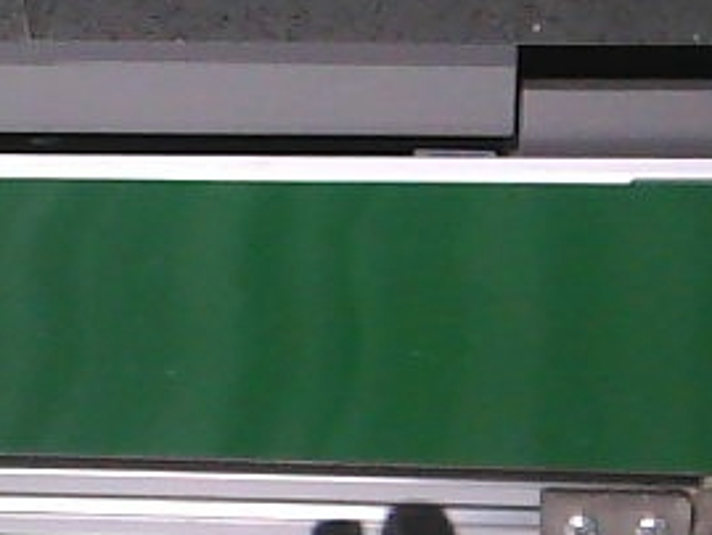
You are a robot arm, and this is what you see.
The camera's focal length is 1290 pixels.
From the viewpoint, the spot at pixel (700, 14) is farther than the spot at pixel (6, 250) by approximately 15.4 cm.
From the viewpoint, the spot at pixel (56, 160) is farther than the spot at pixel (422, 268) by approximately 24.4 cm.
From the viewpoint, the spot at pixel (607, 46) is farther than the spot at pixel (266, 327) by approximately 22.4 cm.
